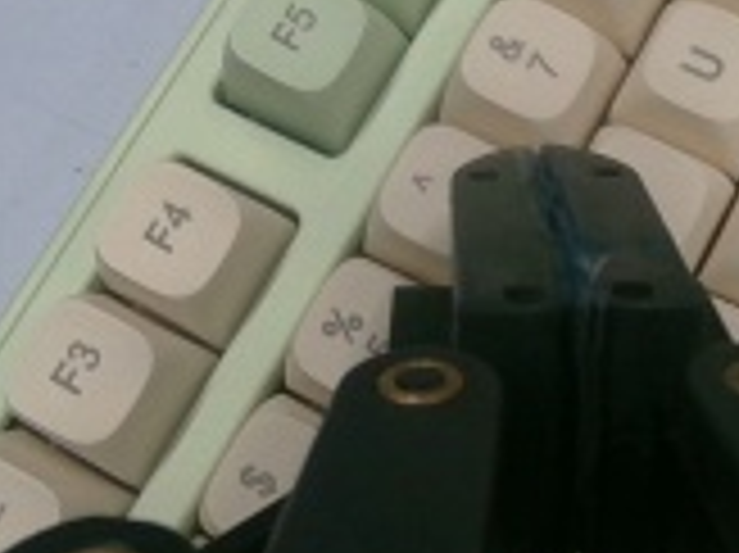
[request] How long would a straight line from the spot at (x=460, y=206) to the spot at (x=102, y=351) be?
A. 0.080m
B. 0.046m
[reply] B
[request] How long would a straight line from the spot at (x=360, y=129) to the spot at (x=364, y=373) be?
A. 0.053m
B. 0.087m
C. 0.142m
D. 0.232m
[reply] A
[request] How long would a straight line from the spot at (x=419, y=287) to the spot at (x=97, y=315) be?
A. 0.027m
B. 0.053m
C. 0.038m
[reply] C
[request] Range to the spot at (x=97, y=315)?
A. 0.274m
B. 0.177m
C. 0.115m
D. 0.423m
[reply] C
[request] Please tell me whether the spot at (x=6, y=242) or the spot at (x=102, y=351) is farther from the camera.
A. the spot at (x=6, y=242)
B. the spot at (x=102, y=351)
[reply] A
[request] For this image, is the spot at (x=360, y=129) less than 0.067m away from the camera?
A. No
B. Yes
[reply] A
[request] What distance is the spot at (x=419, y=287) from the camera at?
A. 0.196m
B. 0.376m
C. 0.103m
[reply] C
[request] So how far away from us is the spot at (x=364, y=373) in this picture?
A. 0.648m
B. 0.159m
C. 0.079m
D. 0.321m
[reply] C
